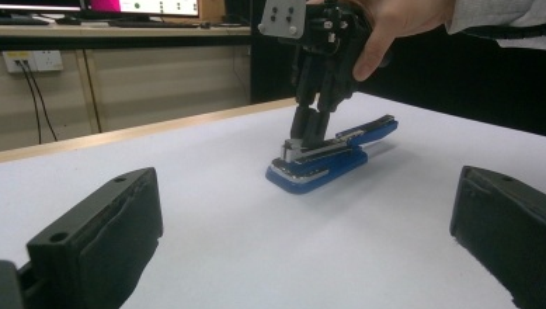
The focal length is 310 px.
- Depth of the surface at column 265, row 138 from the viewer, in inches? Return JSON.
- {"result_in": 17.3}
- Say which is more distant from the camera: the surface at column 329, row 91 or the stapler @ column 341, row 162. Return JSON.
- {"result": "stapler @ column 341, row 162"}
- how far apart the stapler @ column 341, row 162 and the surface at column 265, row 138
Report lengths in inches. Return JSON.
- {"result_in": 5.0}
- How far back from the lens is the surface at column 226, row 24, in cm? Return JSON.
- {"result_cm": 162.8}
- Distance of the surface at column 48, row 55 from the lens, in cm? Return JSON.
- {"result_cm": 110.3}
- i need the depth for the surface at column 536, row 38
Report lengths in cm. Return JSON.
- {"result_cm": 26.3}
